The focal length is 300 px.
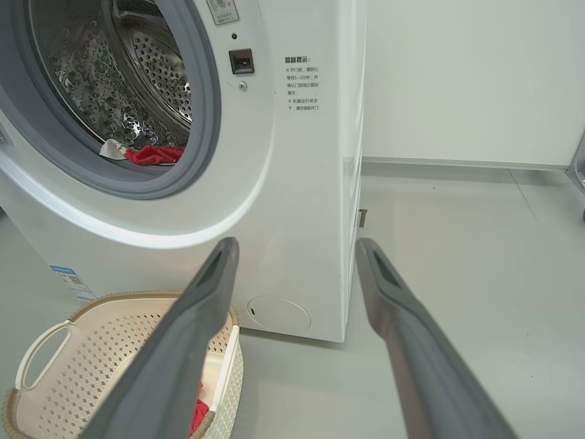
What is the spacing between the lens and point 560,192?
2.830 feet

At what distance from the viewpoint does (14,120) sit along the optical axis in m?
0.388

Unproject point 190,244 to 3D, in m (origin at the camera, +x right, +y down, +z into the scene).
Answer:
(-0.149, 0.036, 0.426)

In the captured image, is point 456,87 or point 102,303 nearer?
point 102,303

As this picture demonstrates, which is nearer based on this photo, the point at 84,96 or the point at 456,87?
the point at 84,96

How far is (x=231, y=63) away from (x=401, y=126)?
689mm

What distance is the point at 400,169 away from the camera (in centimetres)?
104.5

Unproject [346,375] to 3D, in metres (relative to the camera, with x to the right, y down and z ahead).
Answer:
(0.090, 0.262, 0.487)

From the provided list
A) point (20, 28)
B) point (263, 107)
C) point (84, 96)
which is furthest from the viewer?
point (84, 96)

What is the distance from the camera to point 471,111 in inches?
31.40

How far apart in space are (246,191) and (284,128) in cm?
10.3

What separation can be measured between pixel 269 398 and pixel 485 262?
1.808ft

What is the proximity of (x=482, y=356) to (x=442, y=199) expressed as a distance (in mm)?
501

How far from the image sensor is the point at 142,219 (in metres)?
0.443

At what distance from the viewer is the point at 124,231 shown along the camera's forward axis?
464 mm

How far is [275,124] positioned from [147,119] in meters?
0.523

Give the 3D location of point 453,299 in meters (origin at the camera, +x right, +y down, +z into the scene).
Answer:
(0.323, 0.160, 0.597)

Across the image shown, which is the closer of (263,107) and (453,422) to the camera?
(453,422)

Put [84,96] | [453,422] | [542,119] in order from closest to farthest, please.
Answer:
[453,422] < [84,96] < [542,119]

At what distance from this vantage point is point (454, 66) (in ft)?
2.450

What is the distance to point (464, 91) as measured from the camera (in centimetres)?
77.3

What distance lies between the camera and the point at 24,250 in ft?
2.784

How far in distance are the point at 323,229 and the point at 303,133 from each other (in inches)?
4.66
